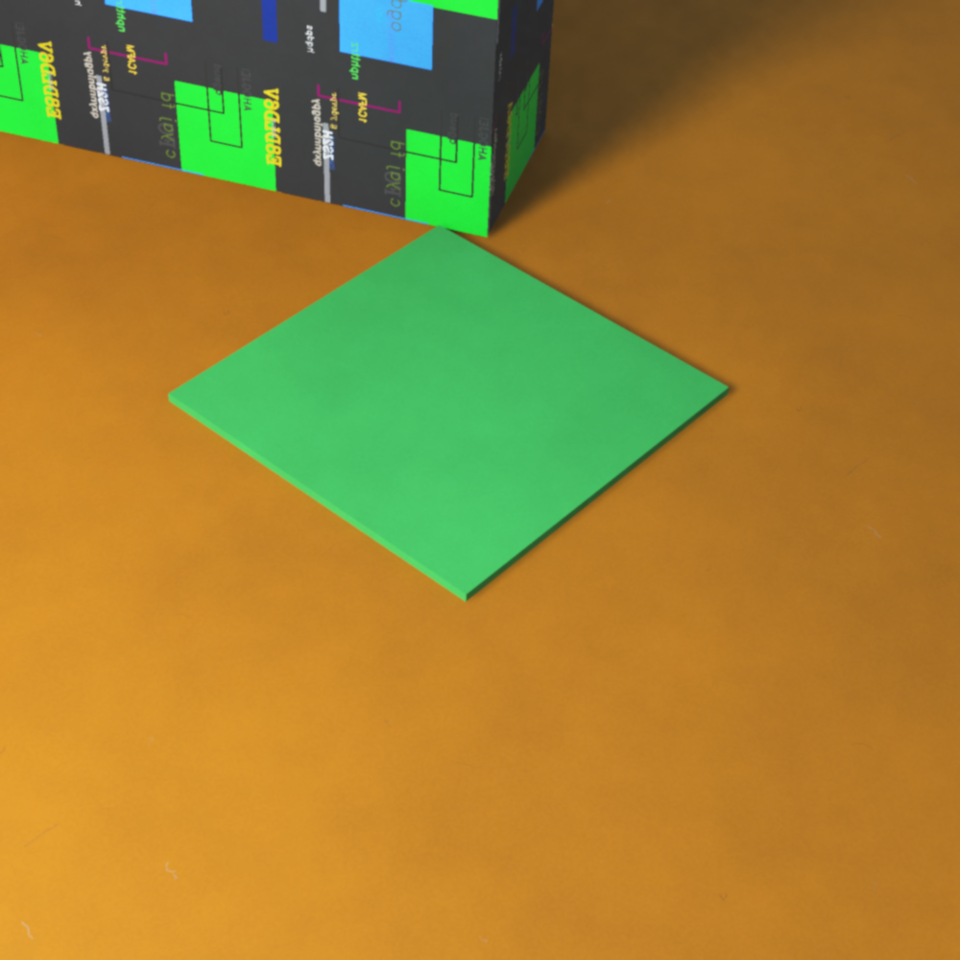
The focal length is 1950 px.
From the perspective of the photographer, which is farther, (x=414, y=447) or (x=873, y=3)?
(x=873, y=3)

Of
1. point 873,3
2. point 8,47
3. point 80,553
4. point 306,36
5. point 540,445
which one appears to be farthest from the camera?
point 873,3

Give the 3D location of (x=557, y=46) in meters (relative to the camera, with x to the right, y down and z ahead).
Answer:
(0.026, -0.145, 0.655)

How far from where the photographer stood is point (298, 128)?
569 millimetres

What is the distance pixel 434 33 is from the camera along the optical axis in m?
0.534

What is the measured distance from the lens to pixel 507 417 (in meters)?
0.513

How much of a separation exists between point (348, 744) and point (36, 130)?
0.848ft

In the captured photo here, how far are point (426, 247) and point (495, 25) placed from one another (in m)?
0.071

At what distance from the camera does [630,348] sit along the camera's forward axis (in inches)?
21.10

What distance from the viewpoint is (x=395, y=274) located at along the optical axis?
0.556 metres

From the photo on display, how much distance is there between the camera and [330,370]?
52.5 centimetres

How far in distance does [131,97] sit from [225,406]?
12.3 cm

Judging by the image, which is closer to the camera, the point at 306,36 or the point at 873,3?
the point at 306,36

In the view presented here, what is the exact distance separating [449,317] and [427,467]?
62 mm

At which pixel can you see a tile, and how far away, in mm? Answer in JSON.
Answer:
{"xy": [449, 406], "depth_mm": 515}

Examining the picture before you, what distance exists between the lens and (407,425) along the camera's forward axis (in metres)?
0.509

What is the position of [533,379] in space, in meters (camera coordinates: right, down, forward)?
(0.014, -0.027, 0.525)

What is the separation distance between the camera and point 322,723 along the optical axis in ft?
1.440
